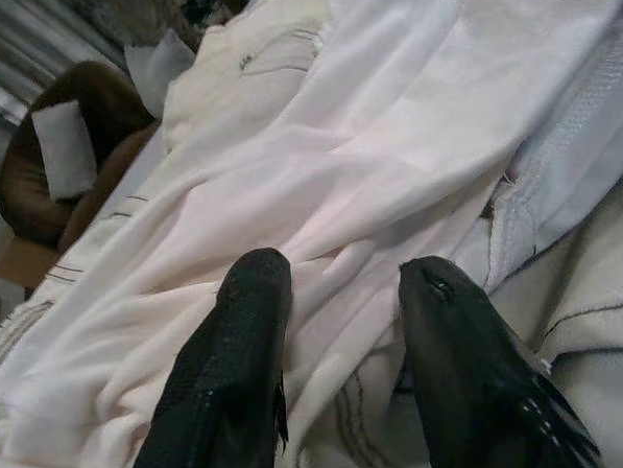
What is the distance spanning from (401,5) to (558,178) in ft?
0.285

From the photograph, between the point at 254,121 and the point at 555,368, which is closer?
the point at 555,368

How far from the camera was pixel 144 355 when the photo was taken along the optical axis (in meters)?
0.116

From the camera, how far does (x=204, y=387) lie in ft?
0.198

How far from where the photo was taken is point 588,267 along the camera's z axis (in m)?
0.117

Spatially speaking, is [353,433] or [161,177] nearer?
[353,433]

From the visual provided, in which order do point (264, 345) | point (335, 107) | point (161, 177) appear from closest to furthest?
point (264, 345) → point (335, 107) → point (161, 177)

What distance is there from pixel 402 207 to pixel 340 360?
0.041 metres

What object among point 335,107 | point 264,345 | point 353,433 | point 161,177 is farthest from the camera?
point 161,177

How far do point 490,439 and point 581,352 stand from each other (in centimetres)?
5.4

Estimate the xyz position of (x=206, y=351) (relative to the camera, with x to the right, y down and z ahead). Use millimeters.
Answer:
(-16, 18, 65)

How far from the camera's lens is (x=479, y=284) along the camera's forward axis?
0.402 ft

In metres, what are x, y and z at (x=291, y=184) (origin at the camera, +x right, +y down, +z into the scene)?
(-0.006, -0.014, 0.122)

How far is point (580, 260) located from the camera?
0.408ft

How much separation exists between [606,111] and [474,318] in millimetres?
79

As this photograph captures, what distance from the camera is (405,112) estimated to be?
0.136 m

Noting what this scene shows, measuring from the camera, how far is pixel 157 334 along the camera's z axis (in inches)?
4.70

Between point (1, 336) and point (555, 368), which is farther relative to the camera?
point (1, 336)

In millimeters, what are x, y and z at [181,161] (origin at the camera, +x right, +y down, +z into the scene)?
(-72, -39, 231)

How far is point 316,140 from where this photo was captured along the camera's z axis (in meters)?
0.152

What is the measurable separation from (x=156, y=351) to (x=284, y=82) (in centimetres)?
17.2

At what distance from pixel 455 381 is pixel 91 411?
0.102 metres

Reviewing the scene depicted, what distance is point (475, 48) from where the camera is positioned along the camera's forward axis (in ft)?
0.413
